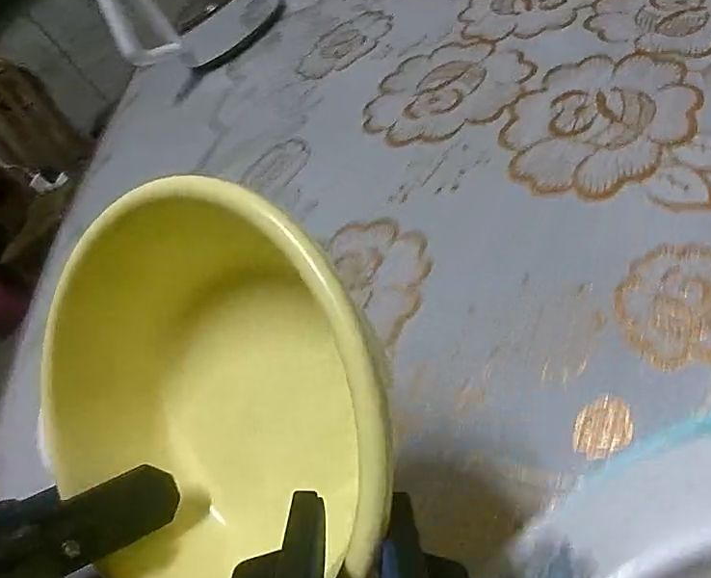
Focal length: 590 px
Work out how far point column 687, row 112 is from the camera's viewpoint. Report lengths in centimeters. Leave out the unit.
23.5

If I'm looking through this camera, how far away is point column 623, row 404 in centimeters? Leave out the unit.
17.9

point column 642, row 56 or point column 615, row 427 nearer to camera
point column 615, row 427

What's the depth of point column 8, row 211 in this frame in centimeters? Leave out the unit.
211.2

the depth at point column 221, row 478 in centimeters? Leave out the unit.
16.1

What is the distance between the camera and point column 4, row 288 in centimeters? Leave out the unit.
229.7

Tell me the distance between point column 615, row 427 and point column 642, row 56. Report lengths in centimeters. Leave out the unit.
20.7

